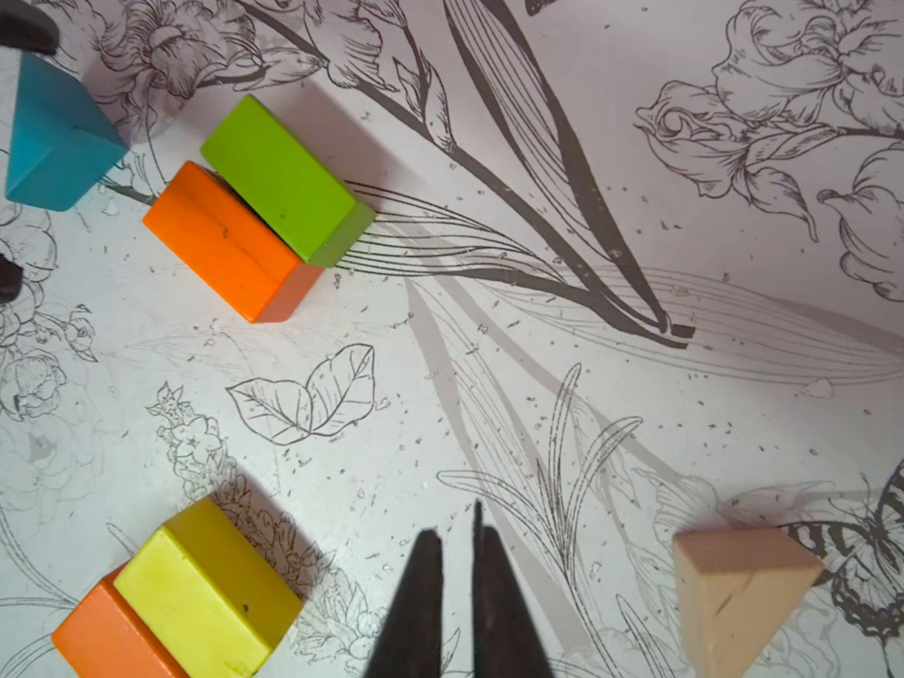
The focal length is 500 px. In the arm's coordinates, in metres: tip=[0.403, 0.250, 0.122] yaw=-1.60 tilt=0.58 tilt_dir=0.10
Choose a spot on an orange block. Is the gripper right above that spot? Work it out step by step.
Orange block: pixel (198, 218)
Spot straight below the gripper: (478, 440)
Error right in the image ≈ -0.106 m
Error up in the image ≈ 0.082 m
Image right, in the arm's axes = (cos(yaw), sin(yaw)) = (cos(-1.60), sin(-1.60)) = (-0.029, -1.000)
Image up, in the arm's axes = (-sin(yaw), cos(yaw)) = (1.000, -0.029)
Move = error right * image right + error up * image up = -0.106 * (-0.029, -1.000) + 0.082 * (1.000, -0.029) = (0.085, 0.104) m
Goal = tip + move = (0.403, 0.250) + (0.085, 0.104) = (0.488, 0.354) m
Distance to move = sqrt(0.085^2 + 0.104^2) = 0.134 m
Lined up (within 0.02 m)? 0.134 >= 0.02, so no
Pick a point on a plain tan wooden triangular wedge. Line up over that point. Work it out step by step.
Plain tan wooden triangular wedge: pixel (744, 574)
Spot straight below the gripper: (478, 440)
Error right in the image ≈ 0.091 m
Error up in the image ≈ -0.034 m
Image right, in the arm's axes = (cos(yaw), sin(yaw)) = (cos(-1.60), sin(-1.60)) = (-0.029, -1.000)
Image up, in the arm's axes = (-sin(yaw), cos(yaw)) = (1.000, -0.029)
Move = error right * image right + error up * image up = 0.091 * (-0.029, -1.000) + (-0.034) * (1.000, -0.029) = (-0.037, -0.090) m
Goal = tip + move = (0.403, 0.250) + (-0.037, -0.090) = (0.366, 0.160) m
Distance to move = sqrt((-0.037)^2 + (-0.090)^2) = 0.097 m
Lined up to begin with (within 0.02 m)? 0.097 >= 0.02, so no
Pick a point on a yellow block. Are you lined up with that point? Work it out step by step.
Yellow block: pixel (198, 584)
Spot straight below the gripper: (478, 440)
Error right in the image ≈ -0.101 m
Error up in the image ≈ -0.045 m
Image right, in the arm's axes = (cos(yaw), sin(yaw)) = (cos(-1.60), sin(-1.60)) = (-0.029, -1.000)
Image up, in the arm's axes = (-sin(yaw), cos(yaw)) = (1.000, -0.029)
Move = error right * image right + error up * image up = -0.101 * (-0.029, -1.000) + (-0.045) * (1.000, -0.029) = (-0.042, 0.102) m
Goal = tip + move = (0.403, 0.250) + (-0.042, 0.102) = (0.361, 0.352) m
Distance to move = sqrt((-0.042)^2 + 0.102^2) = 0.110 m
Lined up (within 0.02 m)? 0.110 >= 0.02, so no
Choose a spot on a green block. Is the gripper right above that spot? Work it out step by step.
Green block: pixel (286, 187)
Spot straight below the gripper: (478, 440)
Error right in the image ≈ -0.072 m
Error up in the image ≈ 0.092 m
Image right, in the arm's axes = (cos(yaw), sin(yaw)) = (cos(-1.60), sin(-1.60)) = (-0.029, -1.000)
Image up, in the arm's axes = (-sin(yaw), cos(yaw)) = (1.000, -0.029)
Move = error right * image right + error up * image up = -0.072 * (-0.029, -1.000) + 0.092 * (1.000, -0.029) = (0.094, 0.069) m
Goal = tip + move = (0.403, 0.250) + (0.094, 0.069) = (0.497, 0.319) m
Distance to move = sqrt(0.094^2 + 0.069^2) = 0.117 m
Lined up (within 0.02 m)? 0.117 >= 0.02, so no
